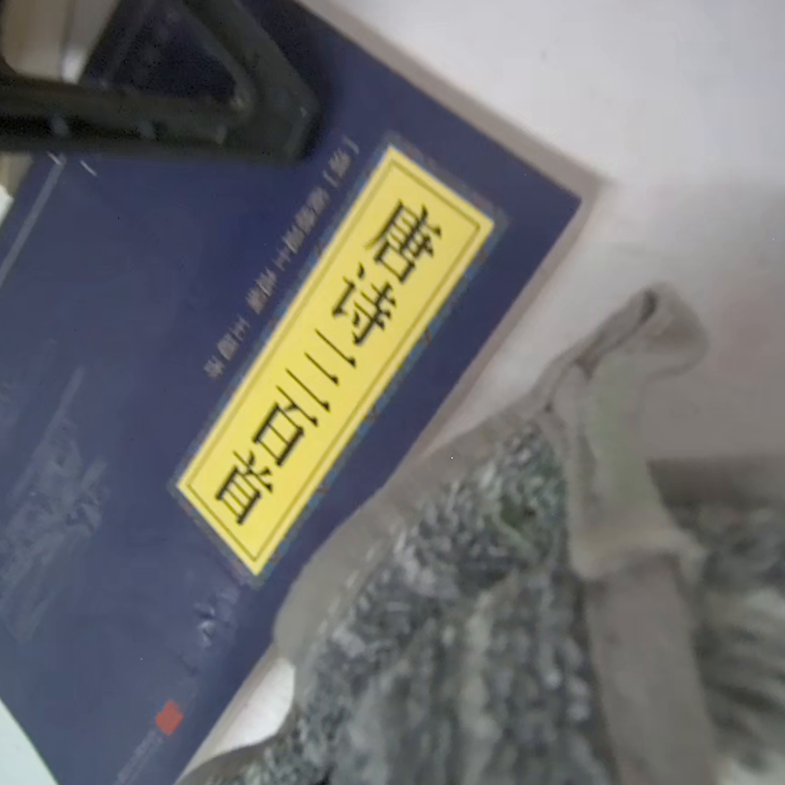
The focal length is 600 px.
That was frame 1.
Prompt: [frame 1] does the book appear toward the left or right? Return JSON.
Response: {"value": "left"}

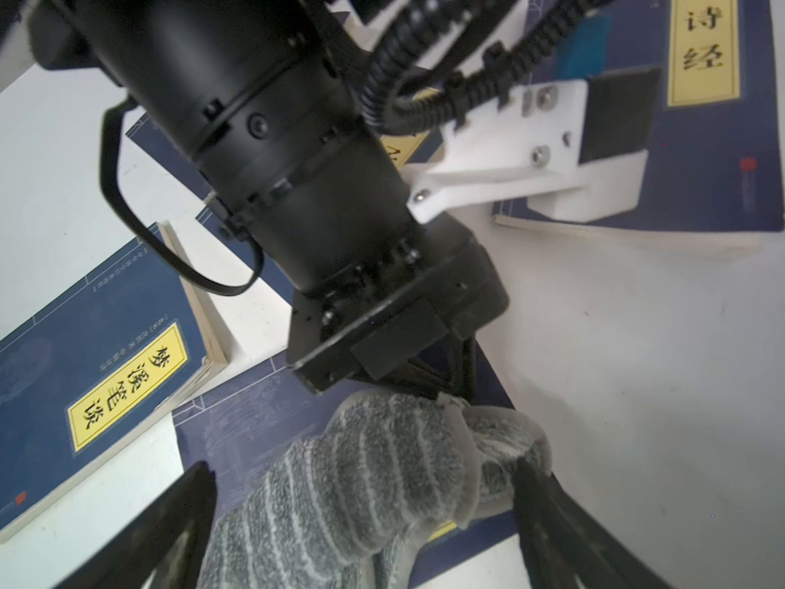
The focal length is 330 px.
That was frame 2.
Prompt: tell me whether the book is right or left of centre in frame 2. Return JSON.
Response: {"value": "left"}

